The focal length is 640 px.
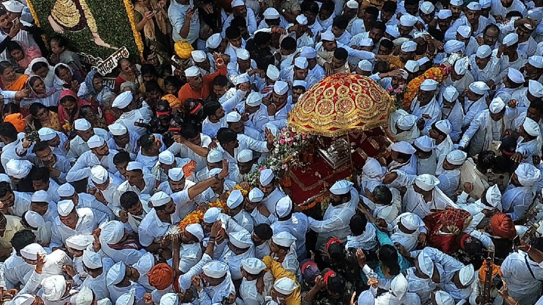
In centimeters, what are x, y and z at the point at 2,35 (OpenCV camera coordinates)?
(-432, -188, 1029)

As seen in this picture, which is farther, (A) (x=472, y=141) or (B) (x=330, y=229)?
(A) (x=472, y=141)

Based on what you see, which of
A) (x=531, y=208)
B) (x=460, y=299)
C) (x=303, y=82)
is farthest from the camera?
(x=303, y=82)

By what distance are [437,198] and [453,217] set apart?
1.29 feet

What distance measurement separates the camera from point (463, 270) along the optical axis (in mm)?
6223

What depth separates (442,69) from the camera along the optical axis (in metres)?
9.16

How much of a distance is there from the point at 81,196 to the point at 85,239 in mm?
888

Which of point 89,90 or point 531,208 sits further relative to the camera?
point 89,90

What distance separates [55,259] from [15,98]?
136 inches

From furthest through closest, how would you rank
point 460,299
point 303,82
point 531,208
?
point 303,82 → point 531,208 → point 460,299

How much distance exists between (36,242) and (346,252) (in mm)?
3644

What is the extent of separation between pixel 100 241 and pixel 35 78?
3563mm

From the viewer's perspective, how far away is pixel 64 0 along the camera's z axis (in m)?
10.1

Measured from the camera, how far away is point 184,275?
21.7 feet

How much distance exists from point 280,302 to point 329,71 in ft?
13.8

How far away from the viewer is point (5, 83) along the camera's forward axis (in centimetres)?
975

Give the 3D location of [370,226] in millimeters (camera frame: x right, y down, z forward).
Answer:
(1082, 815, 7008)

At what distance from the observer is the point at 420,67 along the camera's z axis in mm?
9297

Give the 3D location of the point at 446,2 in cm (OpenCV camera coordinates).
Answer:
(289, -247, 1055)

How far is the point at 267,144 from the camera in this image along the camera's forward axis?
8367mm

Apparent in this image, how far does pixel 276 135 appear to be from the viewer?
845 cm

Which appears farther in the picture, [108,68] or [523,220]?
[108,68]

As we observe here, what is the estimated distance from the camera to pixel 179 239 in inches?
276
